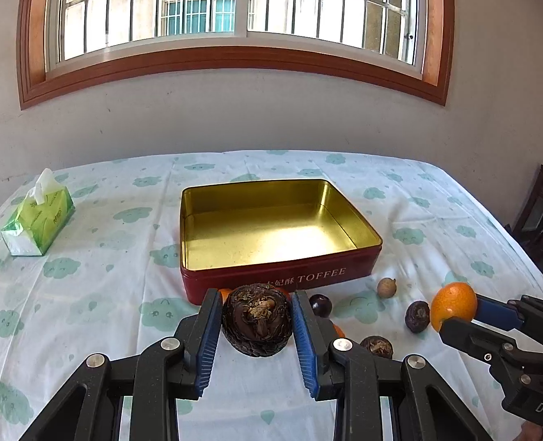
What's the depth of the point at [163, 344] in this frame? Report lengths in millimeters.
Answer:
74 mm
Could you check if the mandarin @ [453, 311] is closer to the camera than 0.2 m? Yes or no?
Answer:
yes
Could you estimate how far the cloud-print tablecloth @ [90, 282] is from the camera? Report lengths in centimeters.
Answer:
25.6 cm
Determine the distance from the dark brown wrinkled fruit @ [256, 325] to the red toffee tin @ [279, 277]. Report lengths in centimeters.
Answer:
15.8 cm
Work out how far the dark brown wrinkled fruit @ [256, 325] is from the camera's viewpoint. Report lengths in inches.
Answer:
4.2 in
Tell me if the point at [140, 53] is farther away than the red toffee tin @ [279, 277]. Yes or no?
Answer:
yes
